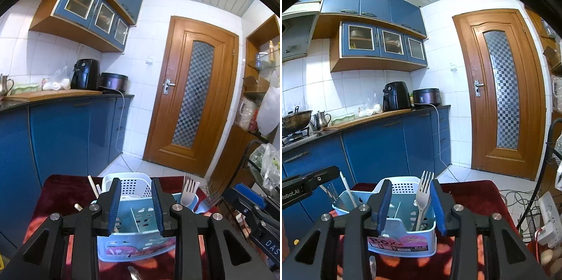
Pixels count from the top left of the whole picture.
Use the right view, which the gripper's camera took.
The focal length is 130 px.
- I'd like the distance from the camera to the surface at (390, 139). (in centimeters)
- 91.5 centimeters.
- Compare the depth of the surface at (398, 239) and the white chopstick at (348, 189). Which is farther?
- The white chopstick at (348, 189).
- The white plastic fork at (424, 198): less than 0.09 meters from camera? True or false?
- False.
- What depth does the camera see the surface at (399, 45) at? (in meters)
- 1.128 meters.
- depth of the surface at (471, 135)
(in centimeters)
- 147.7 centimeters.
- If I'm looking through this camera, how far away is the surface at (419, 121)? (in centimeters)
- 115.5 centimeters.
